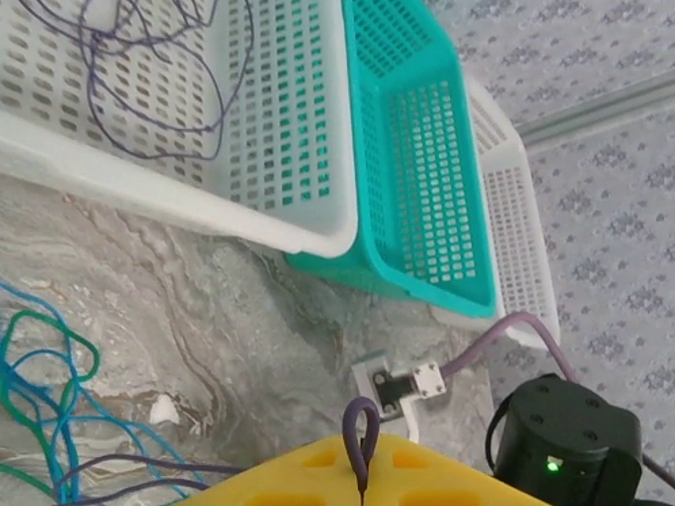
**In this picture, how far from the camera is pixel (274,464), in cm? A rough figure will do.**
8 cm

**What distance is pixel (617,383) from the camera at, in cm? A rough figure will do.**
76 cm

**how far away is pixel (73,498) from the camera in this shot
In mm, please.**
264 mm

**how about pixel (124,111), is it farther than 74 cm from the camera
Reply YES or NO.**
NO

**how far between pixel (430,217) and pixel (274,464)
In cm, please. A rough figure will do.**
55 cm

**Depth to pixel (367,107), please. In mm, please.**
653 mm

